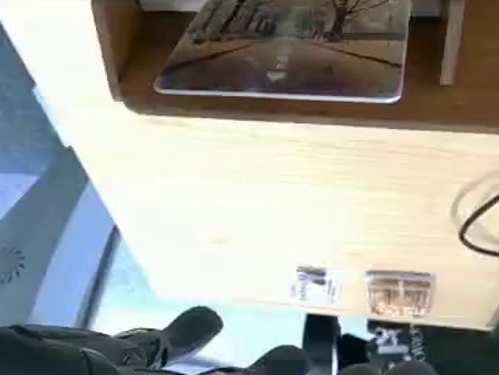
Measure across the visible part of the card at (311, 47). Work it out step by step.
Real size ≈ 5.5 cm
Opposite edges: (177, 43), (406, 51)
Size in the image = √((406 − 177)² + (51 − 43)²) = 229 px
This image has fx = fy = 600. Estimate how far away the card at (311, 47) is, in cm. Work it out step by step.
Distance from the camera = focal length × real size / size in the image = 600 × 5.5 / 229 = 14.4 cm
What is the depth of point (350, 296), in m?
0.612
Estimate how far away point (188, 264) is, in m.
0.596
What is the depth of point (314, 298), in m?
0.628
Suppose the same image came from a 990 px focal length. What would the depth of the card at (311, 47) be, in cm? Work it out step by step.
Distance from the camera = focal length × real size / size in the image = 990 × 5.5 / 229 = 23.8 cm
